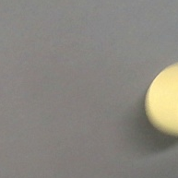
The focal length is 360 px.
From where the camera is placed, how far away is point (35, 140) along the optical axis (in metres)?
0.397

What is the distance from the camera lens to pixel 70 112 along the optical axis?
40.0 centimetres

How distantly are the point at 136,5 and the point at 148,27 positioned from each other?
2.6 cm

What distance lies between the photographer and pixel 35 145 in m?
0.398

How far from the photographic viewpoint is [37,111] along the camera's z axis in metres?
0.396

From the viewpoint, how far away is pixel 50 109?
39.7 cm

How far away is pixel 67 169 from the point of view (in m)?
0.404

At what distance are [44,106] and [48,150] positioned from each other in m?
0.051

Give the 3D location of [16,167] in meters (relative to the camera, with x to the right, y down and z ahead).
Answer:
(-0.083, 0.090, 0.397)

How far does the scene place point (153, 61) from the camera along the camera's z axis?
40.8cm

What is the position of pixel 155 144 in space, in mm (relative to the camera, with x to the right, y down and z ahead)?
(74, 63, 414)

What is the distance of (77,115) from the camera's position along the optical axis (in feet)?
1.317

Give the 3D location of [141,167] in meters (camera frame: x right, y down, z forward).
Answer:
(0.059, 0.090, 0.414)

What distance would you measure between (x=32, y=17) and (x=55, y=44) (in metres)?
0.038

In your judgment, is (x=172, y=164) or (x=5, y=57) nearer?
(x=5, y=57)

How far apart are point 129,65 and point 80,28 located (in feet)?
0.218

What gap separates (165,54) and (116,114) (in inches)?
3.21

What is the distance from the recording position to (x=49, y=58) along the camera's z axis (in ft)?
1.292

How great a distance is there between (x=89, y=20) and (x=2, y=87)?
11.7 centimetres
